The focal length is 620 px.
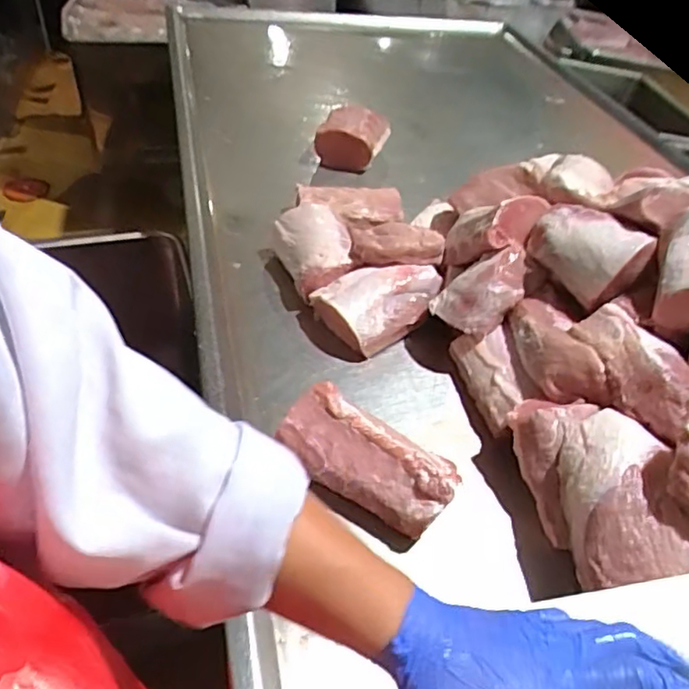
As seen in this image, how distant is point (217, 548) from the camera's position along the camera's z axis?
31.6cm

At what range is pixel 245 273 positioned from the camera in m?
0.998

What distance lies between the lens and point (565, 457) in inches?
25.08

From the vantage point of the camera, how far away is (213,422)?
0.344 m

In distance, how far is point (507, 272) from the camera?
2.662ft

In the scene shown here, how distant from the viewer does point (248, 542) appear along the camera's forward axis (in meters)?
0.315

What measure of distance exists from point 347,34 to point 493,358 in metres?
1.622

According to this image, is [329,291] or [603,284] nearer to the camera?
[603,284]

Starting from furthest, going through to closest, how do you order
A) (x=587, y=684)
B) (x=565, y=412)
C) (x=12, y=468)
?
(x=565, y=412) → (x=587, y=684) → (x=12, y=468)

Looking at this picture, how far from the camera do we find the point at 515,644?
332 millimetres

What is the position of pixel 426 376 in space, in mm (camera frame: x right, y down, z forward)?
(111, 43, 832)

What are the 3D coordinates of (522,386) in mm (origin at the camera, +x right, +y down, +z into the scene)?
(212, 51, 735)

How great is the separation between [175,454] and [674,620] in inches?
14.20

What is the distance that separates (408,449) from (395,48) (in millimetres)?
1733

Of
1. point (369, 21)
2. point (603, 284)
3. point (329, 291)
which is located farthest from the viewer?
point (369, 21)

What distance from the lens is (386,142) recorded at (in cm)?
128.9

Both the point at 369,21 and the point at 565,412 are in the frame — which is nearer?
the point at 565,412

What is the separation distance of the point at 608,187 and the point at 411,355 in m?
0.413

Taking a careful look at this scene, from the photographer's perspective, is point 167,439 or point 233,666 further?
point 233,666

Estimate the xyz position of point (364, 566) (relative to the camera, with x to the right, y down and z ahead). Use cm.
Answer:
(1.1, 12.2, 33.9)

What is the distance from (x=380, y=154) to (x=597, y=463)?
84.8 cm

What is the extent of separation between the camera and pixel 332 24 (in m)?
1.954

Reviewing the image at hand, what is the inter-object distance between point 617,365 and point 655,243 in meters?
0.175
